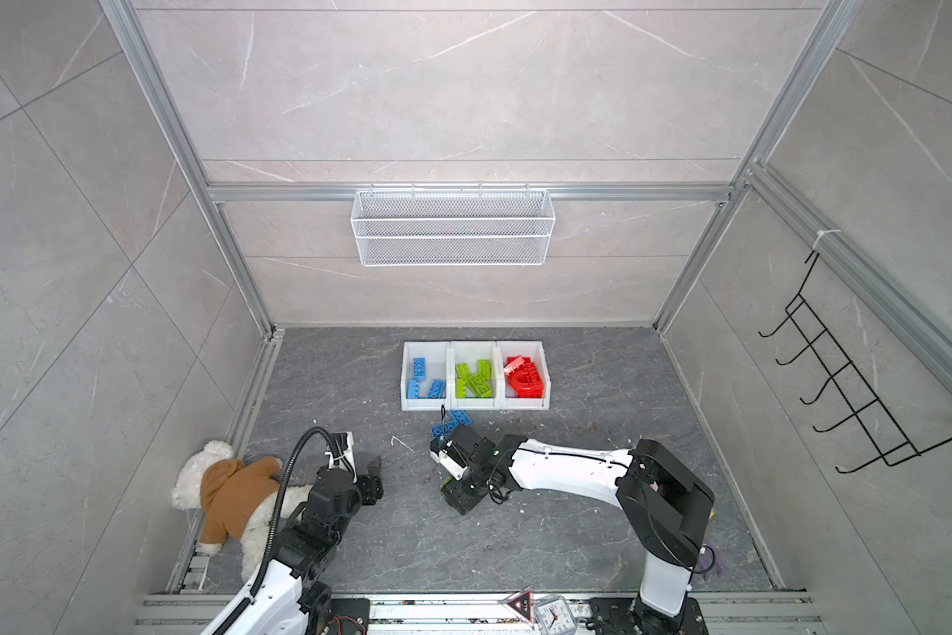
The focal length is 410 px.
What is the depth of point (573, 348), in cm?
117.9
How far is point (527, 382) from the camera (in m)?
1.049
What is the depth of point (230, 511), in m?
0.810
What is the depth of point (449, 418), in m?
1.017
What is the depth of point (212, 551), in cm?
81.3
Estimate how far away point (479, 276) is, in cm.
113.3
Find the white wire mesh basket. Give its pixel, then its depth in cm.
(497, 232), 90.0 cm
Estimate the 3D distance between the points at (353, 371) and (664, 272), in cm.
89.4
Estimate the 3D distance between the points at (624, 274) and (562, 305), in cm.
18.3
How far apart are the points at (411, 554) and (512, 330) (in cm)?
67.8
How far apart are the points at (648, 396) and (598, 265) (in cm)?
37.3
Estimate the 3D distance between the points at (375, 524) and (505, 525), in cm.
27.2
